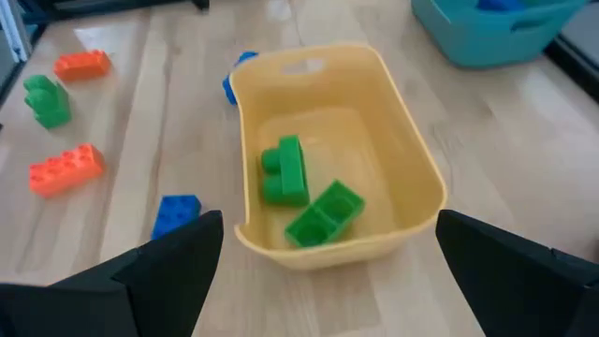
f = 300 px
Find the depth of the yellow-orange bin near [316, 93]. Round it. Spell it out. Answer: twelve inches
